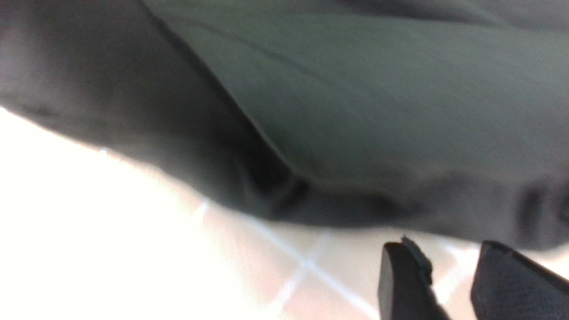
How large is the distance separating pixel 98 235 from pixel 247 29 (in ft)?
0.366

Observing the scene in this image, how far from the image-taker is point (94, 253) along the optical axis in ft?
0.598

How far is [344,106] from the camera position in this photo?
0.153 metres

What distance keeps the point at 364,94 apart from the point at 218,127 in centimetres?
5.7

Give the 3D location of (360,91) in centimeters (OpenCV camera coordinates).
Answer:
(2.6, -2.9, 15.3)

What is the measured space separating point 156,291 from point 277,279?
5.5 centimetres

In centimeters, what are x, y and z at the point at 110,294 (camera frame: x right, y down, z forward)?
(-8.3, 5.8, 18.4)

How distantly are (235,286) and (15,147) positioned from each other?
11.5 centimetres

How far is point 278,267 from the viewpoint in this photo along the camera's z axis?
168 mm

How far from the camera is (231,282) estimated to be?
0.174 metres

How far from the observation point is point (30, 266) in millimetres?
189

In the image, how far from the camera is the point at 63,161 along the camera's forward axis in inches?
6.82

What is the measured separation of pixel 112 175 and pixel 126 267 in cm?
4.4

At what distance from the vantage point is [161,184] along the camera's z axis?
16.2cm

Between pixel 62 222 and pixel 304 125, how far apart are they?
119 millimetres

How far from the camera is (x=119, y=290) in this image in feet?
0.601

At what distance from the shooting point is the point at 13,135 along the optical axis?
0.586 ft

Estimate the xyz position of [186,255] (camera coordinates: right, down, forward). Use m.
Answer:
(-0.046, 0.038, 0.175)
